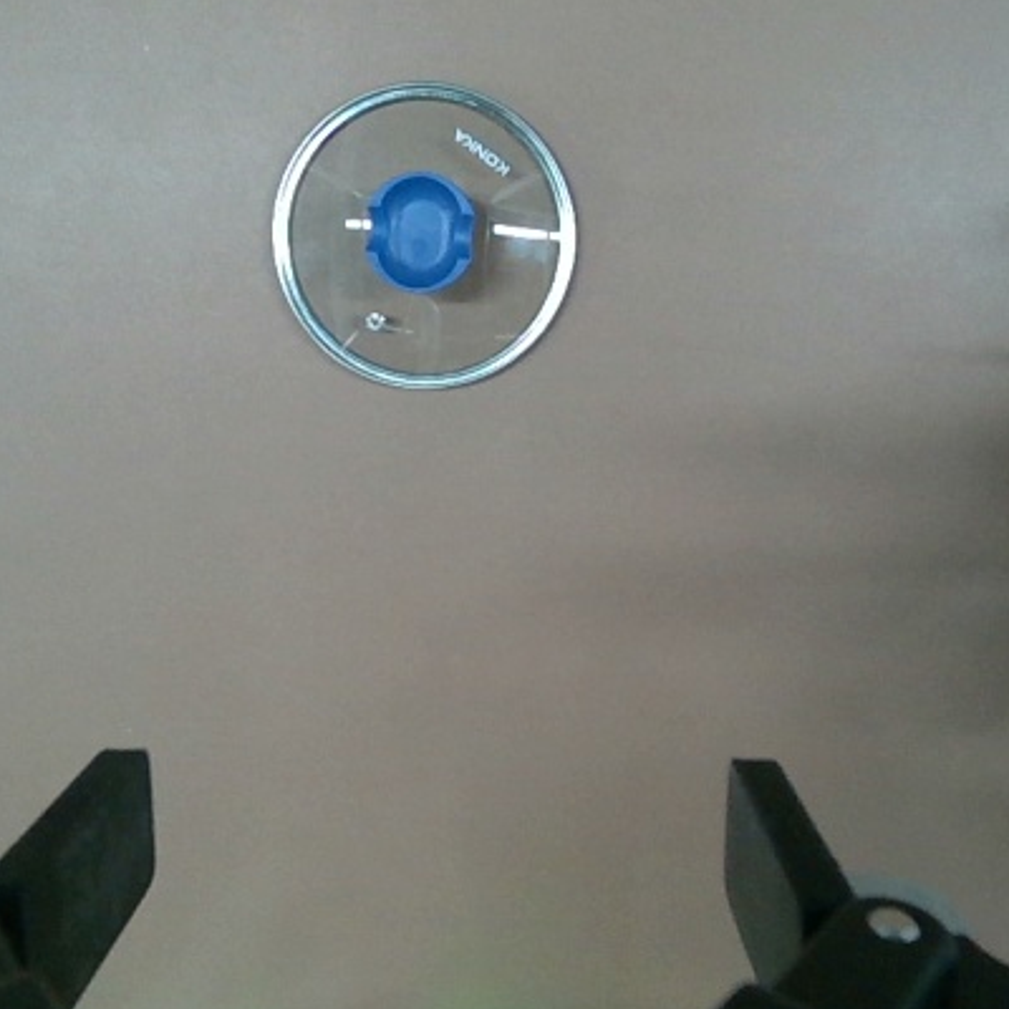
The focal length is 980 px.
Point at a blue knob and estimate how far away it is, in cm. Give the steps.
Pixel: (419, 245)
Opposite edges: (417, 291), (425, 173)
Size in pixels = √((425 − 417)² + (291 − 173)²) = 118 px
Real size ≈ 6.1 cm
Distance from the camera = focal length × real size / size in pixels = 980 × 6.1 / 118 = 50.7 cm
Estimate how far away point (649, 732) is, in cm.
61.1
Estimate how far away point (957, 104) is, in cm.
55.7
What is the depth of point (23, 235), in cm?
56.1
